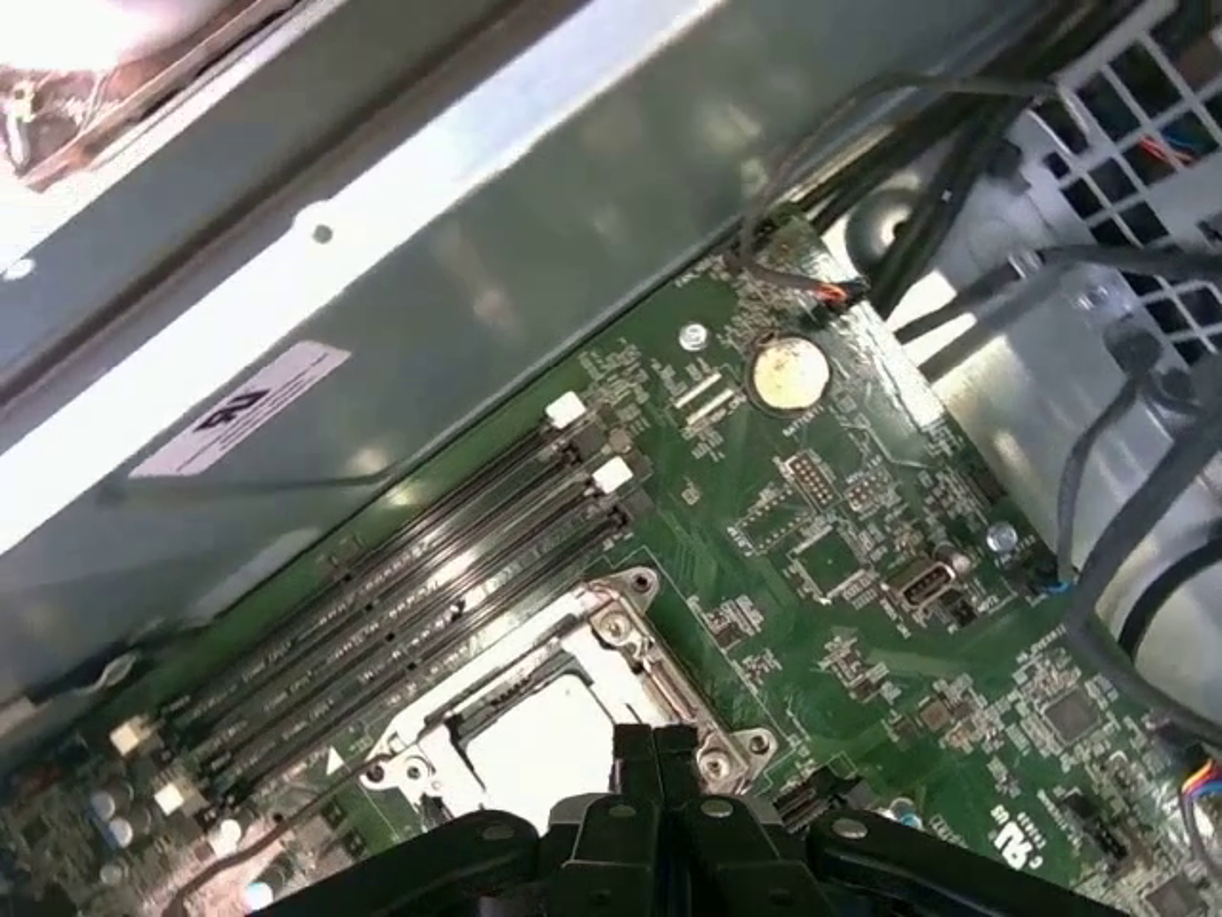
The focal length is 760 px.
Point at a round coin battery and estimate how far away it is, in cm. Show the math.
Position in the image: (787, 373)
Endpoints: (745, 373), (831, 373)
Span in the image = 831 - 745 = 86 px
Real span ~ 2.3 cm
Distance from the camera = focal length * real span / span in the image = 760 * 2.3 / 86 = 20.3 cm
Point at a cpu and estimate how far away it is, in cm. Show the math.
Position in the image: (545, 734)
Endpoints: (487, 795), (609, 716)
Span in the image = sqrt((609 - 487)**2 + (795 - 716)**2) = 145 px
Real span ~ 4.1 cm
Distance from the camera = focal length * real span / span in the image = 760 * 4.1 / 145 = 21.5 cm
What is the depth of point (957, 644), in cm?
20.9
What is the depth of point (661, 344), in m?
0.211
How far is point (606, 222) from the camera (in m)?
0.135
